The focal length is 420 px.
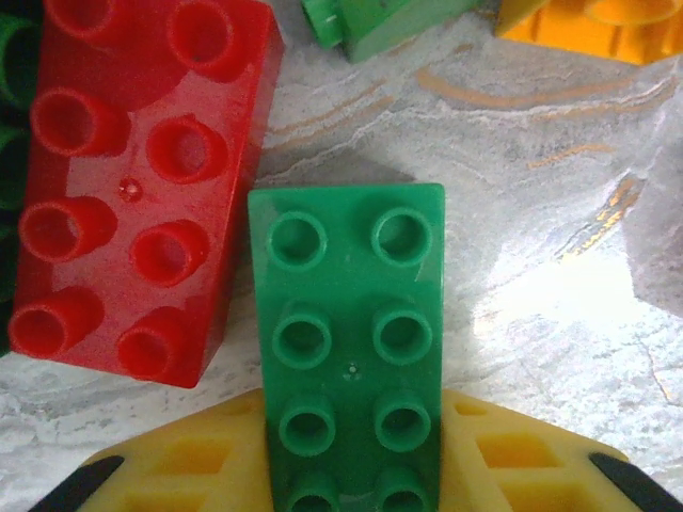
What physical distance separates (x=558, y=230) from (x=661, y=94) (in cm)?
3.4

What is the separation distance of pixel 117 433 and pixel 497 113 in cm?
10.8

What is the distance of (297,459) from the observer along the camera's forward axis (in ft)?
0.251

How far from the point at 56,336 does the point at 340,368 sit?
47 mm

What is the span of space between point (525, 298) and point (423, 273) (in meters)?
0.035

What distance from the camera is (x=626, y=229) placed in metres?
0.090

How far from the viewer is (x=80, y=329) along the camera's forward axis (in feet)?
0.216

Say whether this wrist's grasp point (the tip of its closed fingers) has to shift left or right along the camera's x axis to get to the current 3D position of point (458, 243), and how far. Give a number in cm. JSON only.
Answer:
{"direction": "right", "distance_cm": 2.2}

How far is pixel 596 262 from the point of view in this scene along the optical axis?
91 mm

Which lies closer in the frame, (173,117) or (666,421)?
(173,117)

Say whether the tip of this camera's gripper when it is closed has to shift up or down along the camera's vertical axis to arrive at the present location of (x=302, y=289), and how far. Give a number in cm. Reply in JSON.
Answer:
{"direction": "up", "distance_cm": 3.0}

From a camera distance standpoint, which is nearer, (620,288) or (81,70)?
(81,70)

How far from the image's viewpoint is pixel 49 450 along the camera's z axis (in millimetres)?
94

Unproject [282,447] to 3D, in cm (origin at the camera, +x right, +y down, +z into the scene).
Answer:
(-1.2, 3.5, 7.6)

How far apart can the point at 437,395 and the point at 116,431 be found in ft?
0.238

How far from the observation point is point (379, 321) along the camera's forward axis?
0.220ft

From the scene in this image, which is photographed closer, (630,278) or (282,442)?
(282,442)

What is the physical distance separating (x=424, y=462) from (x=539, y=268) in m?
0.047

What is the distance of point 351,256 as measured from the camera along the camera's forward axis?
6.9 centimetres

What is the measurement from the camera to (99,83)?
62 millimetres

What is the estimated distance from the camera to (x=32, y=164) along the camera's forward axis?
0.209 ft

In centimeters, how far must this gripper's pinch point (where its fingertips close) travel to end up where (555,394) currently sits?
4.8

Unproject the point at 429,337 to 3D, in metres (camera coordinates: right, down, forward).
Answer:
(0.013, 0.013, 0.068)

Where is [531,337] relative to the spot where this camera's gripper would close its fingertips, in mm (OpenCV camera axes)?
(40, -17, 1)

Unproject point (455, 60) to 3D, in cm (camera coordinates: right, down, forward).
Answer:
(2.1, -3.8, 8.1)
